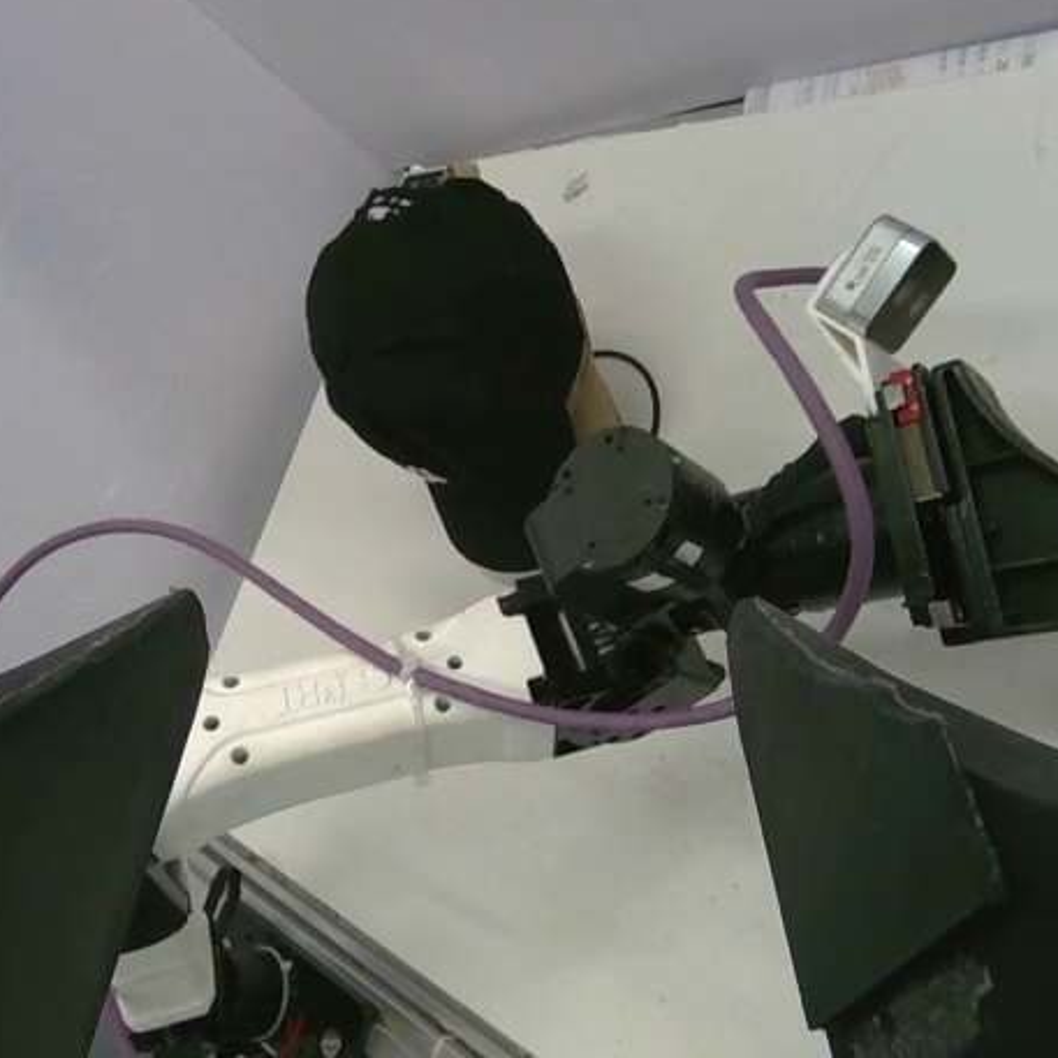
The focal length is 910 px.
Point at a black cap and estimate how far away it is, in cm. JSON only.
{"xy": [443, 311], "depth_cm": 52.9}
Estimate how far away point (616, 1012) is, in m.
0.543
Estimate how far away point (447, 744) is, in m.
0.392
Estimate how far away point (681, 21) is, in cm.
70.2
